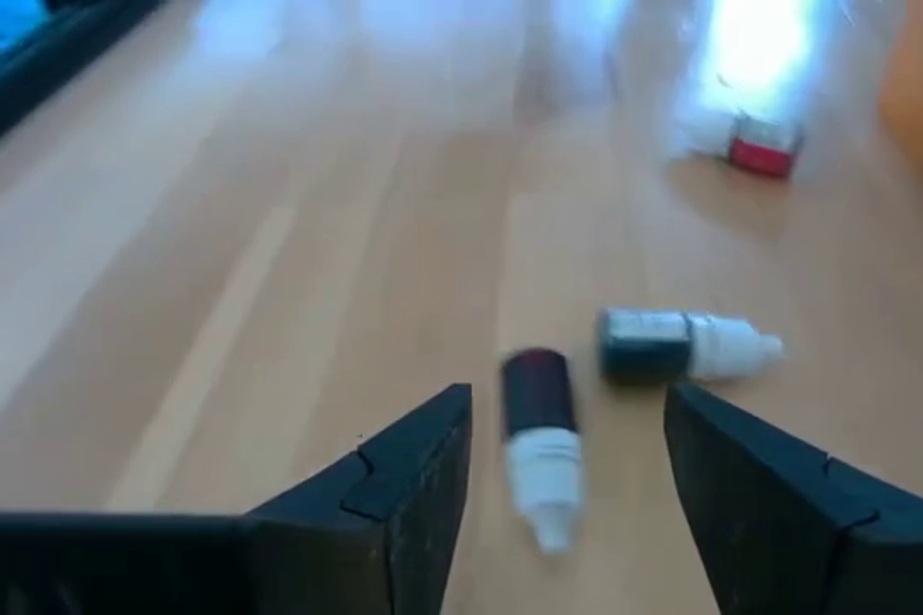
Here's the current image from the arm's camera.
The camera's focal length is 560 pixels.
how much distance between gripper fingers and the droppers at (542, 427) roughly 0.7 in
